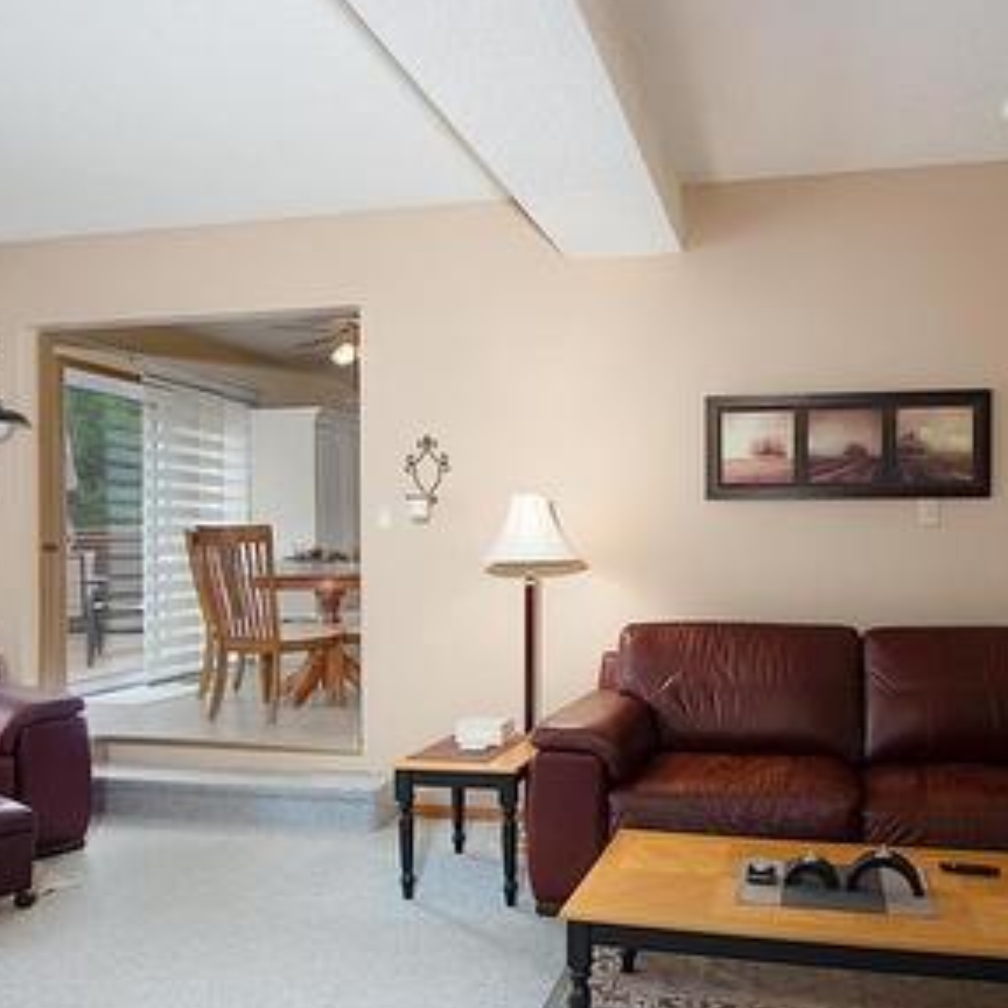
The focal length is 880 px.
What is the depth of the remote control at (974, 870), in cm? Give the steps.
Opposite edges: (938, 866), (1001, 872)
Real size across the line of sight ≈ 16.2 cm
Size in pixels = √((1001 - 938)² + (872 - 866)²) = 63 px
Depth = focal length × real size / size in pixels = 880 × 16.2 / 63 = 226.3 cm
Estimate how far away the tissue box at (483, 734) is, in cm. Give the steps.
Opposite edges: (452, 733), (513, 733)
Real size across the line of sight ≈ 22.9 cm
Size in pixels = 513 - 452 = 61 px
Depth = focal length × real size / size in pixels = 880 × 22.9 / 61 = 330.4 cm
